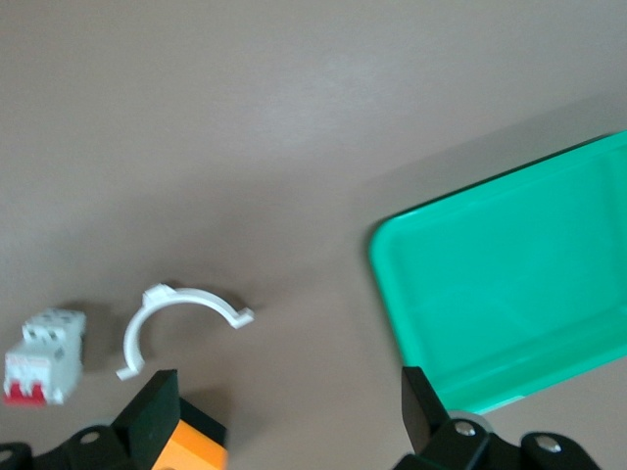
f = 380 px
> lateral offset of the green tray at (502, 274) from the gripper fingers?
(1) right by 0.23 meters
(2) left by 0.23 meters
(1) right by 0.23 meters
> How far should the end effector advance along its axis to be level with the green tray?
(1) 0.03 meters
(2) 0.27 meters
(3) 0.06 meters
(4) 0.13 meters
(2) 0.27 meters
